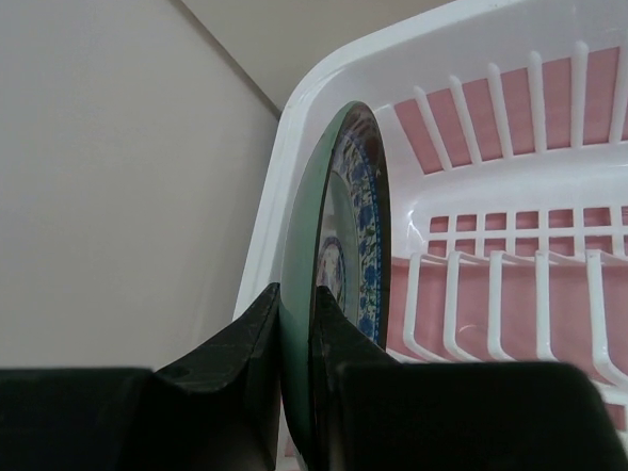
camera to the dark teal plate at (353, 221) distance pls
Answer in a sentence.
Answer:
From the viewpoint of this photo, the dark teal plate at (353, 221) is 20.7 cm away.
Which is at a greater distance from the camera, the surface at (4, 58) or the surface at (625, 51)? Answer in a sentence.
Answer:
Of the pair the surface at (4, 58) and the surface at (625, 51), the one farther out is the surface at (4, 58).
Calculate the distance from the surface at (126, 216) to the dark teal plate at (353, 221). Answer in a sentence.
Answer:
The surface at (126, 216) and the dark teal plate at (353, 221) are 22.0 cm apart.
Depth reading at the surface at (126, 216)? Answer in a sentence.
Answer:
The surface at (126, 216) lies at roughly 34.2 cm from the camera.
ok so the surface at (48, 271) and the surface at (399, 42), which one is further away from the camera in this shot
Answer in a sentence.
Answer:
Of the surface at (48, 271) and the surface at (399, 42), the more distant from the viewpoint is the surface at (48, 271).
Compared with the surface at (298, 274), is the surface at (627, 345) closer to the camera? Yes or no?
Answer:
No.
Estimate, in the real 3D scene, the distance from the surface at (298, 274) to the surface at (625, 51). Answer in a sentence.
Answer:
A straight line from the surface at (298, 274) to the surface at (625, 51) would be 20.2 cm long.
